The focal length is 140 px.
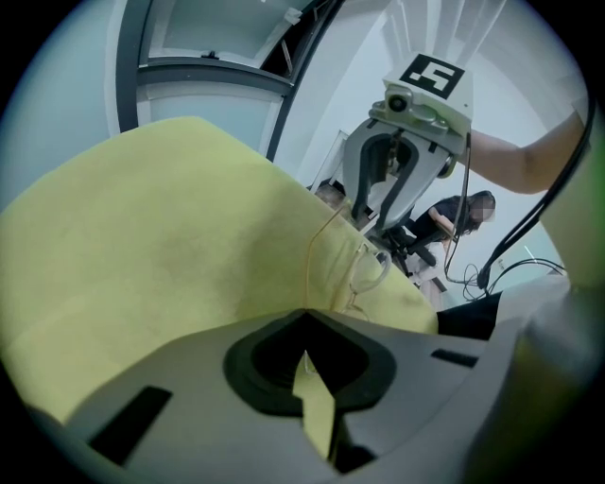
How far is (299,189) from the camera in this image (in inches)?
8.21

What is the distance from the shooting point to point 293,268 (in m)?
0.13

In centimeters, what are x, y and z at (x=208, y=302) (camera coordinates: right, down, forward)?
(-6.8, 4.4, 8.5)

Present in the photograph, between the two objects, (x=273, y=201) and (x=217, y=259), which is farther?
(x=273, y=201)

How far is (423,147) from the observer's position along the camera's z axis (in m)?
0.09

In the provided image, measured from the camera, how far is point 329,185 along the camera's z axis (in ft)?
5.44

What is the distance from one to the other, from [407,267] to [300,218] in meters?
1.45

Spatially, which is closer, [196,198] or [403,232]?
[196,198]

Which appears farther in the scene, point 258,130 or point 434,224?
point 434,224

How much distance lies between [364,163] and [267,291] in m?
0.14

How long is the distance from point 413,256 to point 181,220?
1590 millimetres

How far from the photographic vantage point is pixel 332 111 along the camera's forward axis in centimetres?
68.3

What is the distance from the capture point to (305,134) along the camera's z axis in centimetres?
76.0

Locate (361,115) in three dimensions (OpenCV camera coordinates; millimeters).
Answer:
(503, -1118, 986)

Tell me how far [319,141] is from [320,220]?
923 mm

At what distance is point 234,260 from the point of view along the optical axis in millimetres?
111

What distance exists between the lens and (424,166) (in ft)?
0.29
